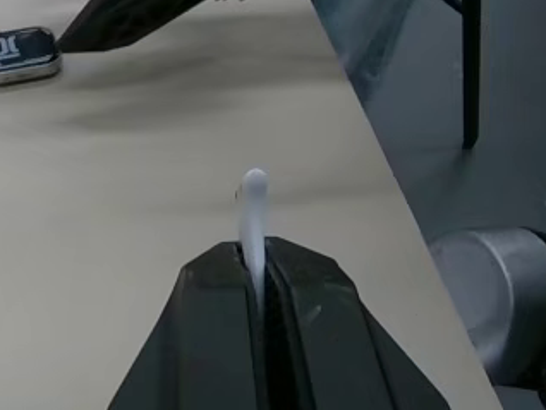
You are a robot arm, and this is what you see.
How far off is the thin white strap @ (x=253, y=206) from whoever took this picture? Estimated at 0.092 meters.
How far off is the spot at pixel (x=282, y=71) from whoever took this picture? Estimated at 0.346 meters.
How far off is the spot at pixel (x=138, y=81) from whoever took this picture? Estimated at 0.329 meters.
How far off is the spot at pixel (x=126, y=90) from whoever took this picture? Estimated at 0.323 meters.
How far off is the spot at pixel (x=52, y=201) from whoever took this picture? Estimated at 0.266 meters.
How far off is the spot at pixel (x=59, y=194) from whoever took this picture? Estimated at 0.269 meters.
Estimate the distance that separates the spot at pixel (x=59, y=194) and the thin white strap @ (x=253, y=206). The distance is about 0.198 meters.
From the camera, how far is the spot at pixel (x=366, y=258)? 0.265 meters.
